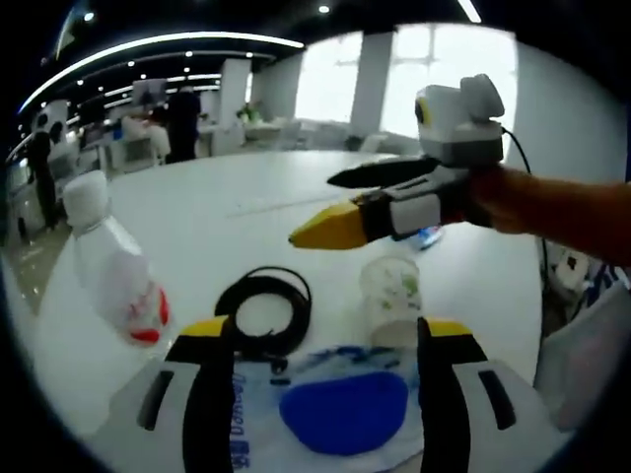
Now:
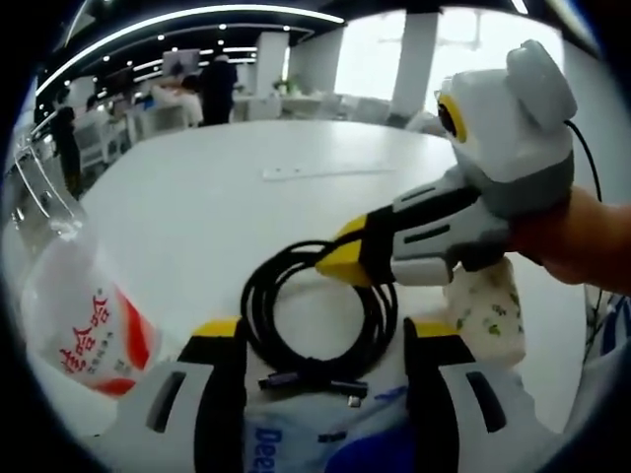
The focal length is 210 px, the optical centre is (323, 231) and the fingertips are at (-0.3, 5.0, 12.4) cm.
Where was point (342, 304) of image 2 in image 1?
[286, 307]
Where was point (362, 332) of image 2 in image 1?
[290, 323]
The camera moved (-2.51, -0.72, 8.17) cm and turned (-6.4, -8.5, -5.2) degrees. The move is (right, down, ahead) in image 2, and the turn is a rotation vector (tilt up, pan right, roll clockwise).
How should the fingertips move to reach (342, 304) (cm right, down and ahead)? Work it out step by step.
Match in image 1: (286, 307)
Lens distortion: small
With the camera's turn undone = (286, 307) rotated by (6.4, 8.5, 5.2) degrees = (313, 278)
Disparity in x = 313 - 342 = -29 px
Pixels from centre = 313 - 323 = -10 px
Depth = (focal length · move right - pixels from centre · move ahead) / disparity = (210 · (-2.51) - (-10) · 8.17) / (-29) = (-527.1 - (-81.7)) / (-29) = -445.4 / (-29) = 15.4 cm
Right of the camera ≈ 1.4 cm
Down from the camera ≈ 5.5 cm
From the fingertips = (right, down, depth) - fingertips = (1.4, 5.5, 15.4) - (-0.3, 5.0, 12.4) = (1.7, 0.5, 3.0) cm
Would closing now pinch that exact spot? no
